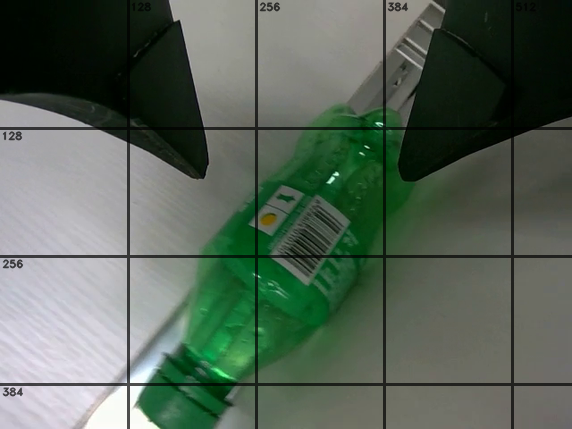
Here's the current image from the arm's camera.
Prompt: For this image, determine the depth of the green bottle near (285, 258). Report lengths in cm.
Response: 12.3

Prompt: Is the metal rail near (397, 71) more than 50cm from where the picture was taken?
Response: no

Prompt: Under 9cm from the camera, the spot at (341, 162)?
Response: no

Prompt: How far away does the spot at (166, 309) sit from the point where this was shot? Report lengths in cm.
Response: 15.3

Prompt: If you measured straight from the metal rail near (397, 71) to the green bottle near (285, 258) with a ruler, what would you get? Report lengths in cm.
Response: 18.0

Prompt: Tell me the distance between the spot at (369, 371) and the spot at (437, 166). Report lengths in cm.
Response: 10.3

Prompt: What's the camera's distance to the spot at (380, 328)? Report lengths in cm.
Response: 17.6

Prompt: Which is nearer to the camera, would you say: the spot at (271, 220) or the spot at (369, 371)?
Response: spot at (271, 220)

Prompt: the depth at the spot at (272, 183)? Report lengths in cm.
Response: 14.3

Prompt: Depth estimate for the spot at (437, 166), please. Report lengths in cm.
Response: 12.3

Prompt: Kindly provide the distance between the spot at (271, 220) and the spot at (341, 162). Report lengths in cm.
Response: 4.3

